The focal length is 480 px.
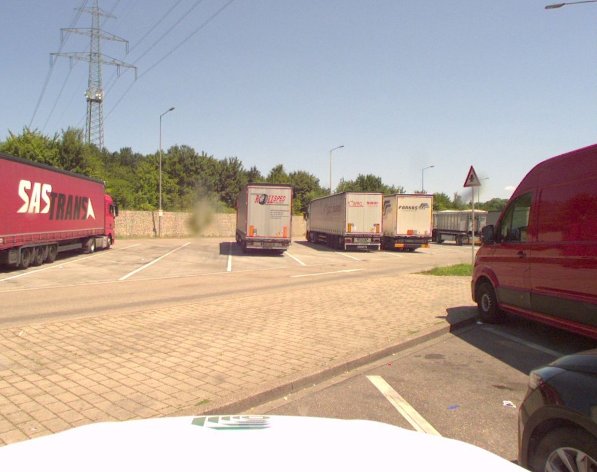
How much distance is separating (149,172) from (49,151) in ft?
38.6

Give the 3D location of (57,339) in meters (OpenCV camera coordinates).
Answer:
(-3.10, 1.31, 5.78)

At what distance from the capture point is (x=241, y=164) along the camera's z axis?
61.9m

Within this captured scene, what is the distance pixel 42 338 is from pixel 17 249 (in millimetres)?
10232

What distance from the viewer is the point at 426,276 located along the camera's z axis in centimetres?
1521

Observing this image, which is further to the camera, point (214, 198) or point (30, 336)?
point (214, 198)

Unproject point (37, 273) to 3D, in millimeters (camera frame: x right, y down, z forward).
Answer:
(-9164, 1296, 15690)

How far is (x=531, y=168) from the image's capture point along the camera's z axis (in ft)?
24.4

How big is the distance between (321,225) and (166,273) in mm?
24779

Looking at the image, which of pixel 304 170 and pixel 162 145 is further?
pixel 304 170

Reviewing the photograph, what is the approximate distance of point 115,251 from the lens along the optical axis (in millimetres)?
27180

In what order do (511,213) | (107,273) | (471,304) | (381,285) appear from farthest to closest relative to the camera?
(107,273) → (381,285) → (471,304) → (511,213)

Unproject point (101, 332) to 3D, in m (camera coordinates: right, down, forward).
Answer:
(-2.76, 1.32, 6.37)

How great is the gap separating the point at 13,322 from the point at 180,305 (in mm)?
2766

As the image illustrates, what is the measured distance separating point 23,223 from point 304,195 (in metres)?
56.6

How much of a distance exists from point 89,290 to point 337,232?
2400 cm

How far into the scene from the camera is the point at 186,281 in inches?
567

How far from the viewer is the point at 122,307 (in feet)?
29.8

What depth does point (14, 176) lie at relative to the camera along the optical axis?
50.6ft

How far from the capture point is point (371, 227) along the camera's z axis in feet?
108

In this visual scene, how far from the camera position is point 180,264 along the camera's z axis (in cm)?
2080

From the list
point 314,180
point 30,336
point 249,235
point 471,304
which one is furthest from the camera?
point 314,180
